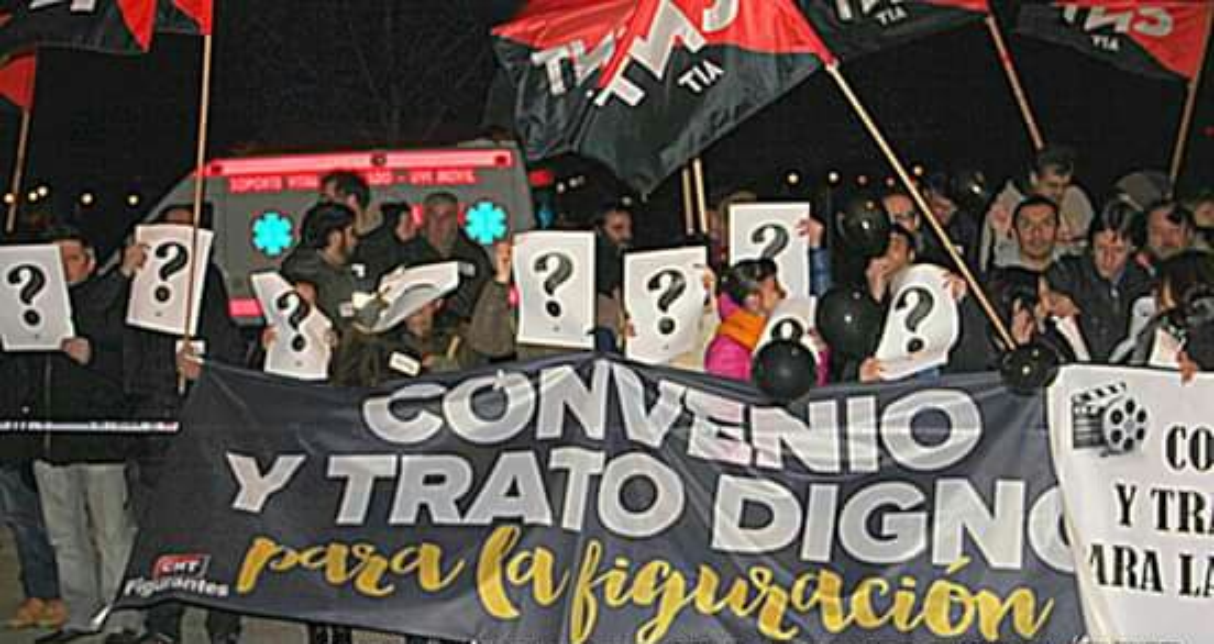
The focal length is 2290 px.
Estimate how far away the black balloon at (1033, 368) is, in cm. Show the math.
Edge pixels: (1000, 365), (1059, 365)
Real size ≈ 24.1 cm
Size in the image = 1059 − 1000 = 59 px
Distance from the camera = focal length × real size / size in the image = 2290 × 24.1 / 59 = 935.4 cm
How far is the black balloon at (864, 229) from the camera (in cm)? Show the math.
Edge pixels: (865, 195), (865, 256)
Real size ≈ 29.6 cm
Size in the image = 256 − 195 = 61 px
Distance from the camera = focal length × real size / size in the image = 2290 × 29.6 / 61 = 1111.2 cm
